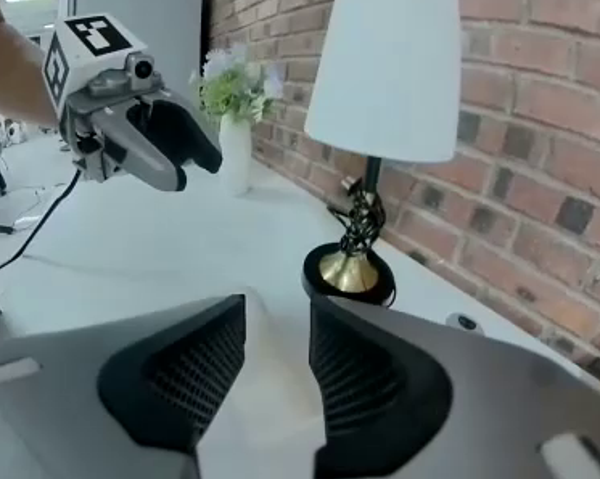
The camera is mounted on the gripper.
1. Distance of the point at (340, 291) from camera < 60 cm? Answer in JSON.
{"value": true}
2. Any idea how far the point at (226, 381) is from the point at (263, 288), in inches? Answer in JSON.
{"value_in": 9.2}
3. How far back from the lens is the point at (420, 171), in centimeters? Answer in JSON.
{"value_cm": 36.6}
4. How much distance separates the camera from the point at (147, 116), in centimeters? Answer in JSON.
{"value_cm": 19.6}
